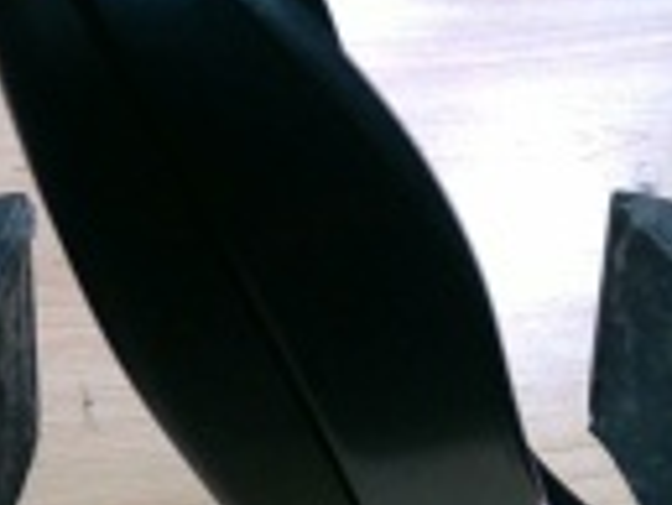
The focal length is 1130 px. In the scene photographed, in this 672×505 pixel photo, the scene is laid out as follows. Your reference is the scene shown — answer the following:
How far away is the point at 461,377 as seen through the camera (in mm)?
72

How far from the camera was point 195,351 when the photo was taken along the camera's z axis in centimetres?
6.8

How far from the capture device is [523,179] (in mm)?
441

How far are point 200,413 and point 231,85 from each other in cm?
2.5

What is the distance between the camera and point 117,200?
0.06 m

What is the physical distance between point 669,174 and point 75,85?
16.78 inches

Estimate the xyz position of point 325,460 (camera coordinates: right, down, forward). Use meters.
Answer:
(-0.001, 0.013, 0.074)

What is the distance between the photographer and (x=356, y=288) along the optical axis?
65 millimetres

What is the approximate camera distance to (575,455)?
1.084ft

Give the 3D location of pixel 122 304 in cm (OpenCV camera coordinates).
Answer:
(-1.3, 0.3, 6.6)

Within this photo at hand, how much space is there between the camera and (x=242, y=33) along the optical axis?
5.6cm

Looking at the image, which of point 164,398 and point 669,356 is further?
point 669,356

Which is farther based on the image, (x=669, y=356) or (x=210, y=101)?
(x=669, y=356)

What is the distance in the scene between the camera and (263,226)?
61 millimetres

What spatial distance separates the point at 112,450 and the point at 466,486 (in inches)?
9.36

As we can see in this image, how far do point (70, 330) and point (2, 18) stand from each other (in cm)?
28.8

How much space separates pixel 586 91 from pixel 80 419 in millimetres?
286

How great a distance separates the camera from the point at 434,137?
45.4cm

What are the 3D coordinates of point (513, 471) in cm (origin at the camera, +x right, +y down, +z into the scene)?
(1.2, 1.5, 8.0)

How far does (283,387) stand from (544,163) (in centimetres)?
39.2

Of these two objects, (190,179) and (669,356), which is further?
(669,356)
